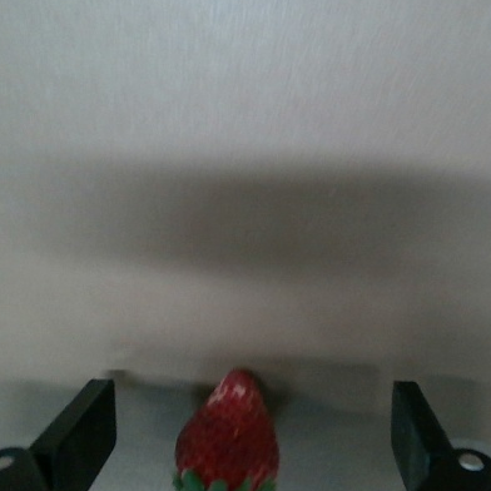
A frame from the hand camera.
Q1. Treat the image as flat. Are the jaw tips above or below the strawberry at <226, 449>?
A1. above

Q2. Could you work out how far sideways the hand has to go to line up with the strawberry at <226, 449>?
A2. 0.6 centimeters left

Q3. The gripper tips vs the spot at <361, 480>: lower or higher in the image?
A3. higher

